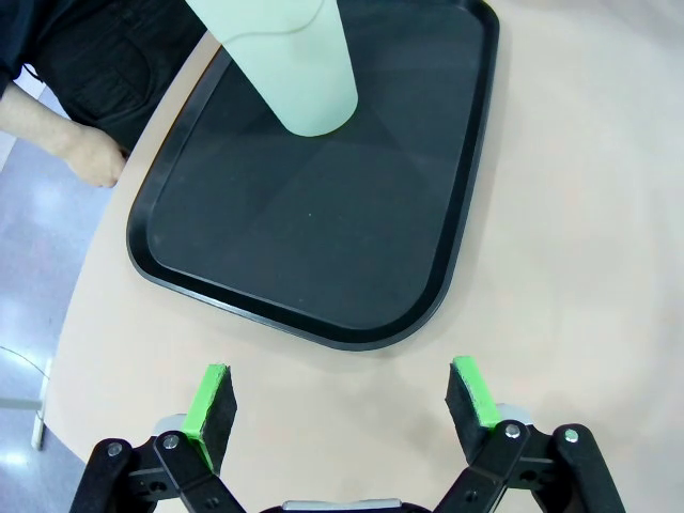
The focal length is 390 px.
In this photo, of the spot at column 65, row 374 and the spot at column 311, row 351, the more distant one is the spot at column 65, row 374.
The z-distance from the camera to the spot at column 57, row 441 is 49.0 inches.
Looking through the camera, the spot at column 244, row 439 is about 9.3 inches away.
